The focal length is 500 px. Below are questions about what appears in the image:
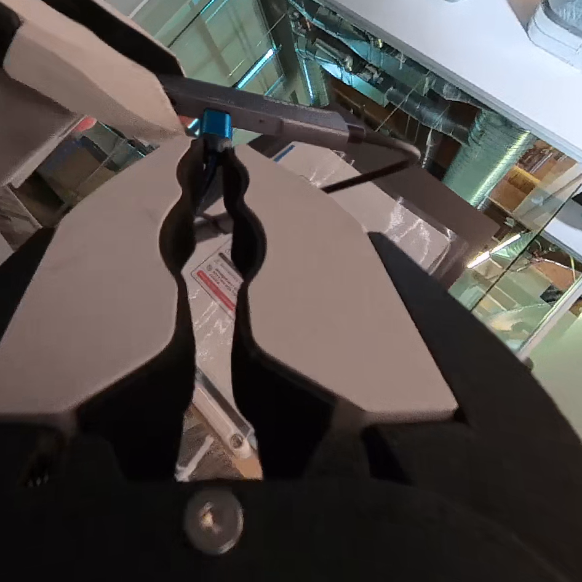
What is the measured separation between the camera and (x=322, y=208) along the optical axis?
0.102m

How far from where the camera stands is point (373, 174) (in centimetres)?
33.7

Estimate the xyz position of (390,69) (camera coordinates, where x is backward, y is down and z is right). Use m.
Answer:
(-3.831, -1.812, 0.808)

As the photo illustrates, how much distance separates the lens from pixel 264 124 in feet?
0.509

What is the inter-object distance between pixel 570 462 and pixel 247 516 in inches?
1.55

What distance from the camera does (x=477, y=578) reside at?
0.186 feet

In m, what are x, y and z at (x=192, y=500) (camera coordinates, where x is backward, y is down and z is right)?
(-0.058, 0.021, -0.011)

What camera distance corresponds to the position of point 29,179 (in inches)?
147.40

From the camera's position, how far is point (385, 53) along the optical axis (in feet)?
11.967

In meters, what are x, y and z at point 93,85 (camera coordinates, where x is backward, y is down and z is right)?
(-0.117, -0.055, -0.052)

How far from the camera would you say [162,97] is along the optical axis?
5.26 inches

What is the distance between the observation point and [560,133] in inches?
105.49

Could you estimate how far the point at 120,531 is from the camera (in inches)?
2.14
